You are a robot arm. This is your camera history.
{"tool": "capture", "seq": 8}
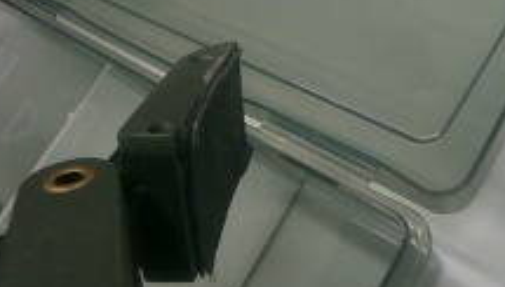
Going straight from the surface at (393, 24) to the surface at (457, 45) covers 2 cm.
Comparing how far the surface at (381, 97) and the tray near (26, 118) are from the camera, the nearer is the surface at (381, 97).
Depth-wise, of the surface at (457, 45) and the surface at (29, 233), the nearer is the surface at (29, 233).
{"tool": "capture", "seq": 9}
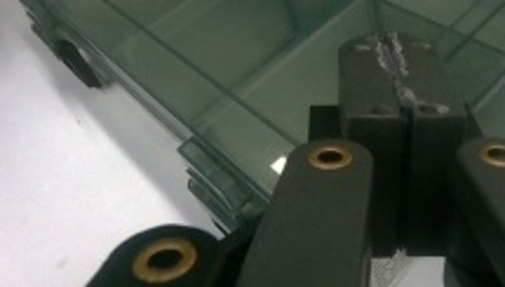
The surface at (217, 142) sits 13 cm from the camera.
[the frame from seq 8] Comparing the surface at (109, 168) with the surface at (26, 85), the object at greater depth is the surface at (26, 85).
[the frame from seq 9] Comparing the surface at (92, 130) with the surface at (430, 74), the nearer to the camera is the surface at (430, 74).
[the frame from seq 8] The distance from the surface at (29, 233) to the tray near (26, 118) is 14 cm.
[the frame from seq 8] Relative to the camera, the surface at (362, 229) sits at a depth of 14 cm.
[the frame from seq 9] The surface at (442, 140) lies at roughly 8 cm from the camera.
